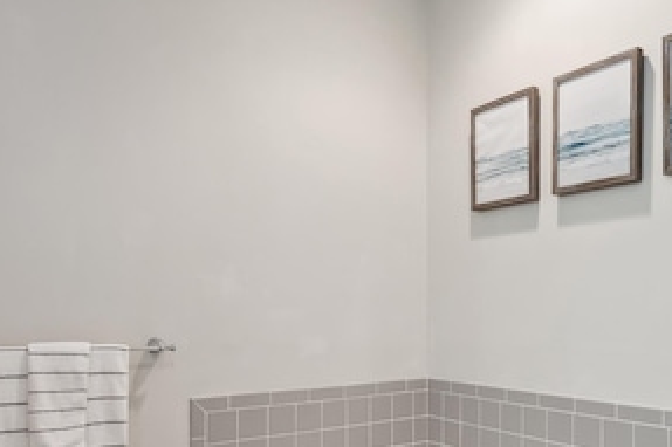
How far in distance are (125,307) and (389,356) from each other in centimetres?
106

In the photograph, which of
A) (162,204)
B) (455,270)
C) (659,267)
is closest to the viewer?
(659,267)

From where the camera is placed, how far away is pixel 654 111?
1.85 meters

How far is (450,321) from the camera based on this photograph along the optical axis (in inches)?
98.5

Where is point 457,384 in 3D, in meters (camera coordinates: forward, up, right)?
(2.43, -0.67, 0.51)

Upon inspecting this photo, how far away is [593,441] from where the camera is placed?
185 cm

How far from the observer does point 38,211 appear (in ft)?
6.36

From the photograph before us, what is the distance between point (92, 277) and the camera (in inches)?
77.8

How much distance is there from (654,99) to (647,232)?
1.31 ft

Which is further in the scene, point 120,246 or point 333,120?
point 333,120

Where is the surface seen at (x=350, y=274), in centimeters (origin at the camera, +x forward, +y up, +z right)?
(246, -22, 6)

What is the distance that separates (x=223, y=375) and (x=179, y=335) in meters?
0.21

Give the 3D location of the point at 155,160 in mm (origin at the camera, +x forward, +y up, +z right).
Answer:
(2138, 186, -576)

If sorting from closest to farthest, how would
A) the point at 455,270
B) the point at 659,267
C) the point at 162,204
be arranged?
1. the point at 659,267
2. the point at 162,204
3. the point at 455,270

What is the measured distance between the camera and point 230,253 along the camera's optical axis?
87.4 inches

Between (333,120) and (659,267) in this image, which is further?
(333,120)

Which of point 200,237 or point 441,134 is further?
point 441,134

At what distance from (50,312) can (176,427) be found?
1.75 feet

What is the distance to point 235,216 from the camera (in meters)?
2.25

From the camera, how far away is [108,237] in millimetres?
2021

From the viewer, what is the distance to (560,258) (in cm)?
207

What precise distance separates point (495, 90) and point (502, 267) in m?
0.69

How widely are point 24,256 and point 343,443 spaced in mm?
1278
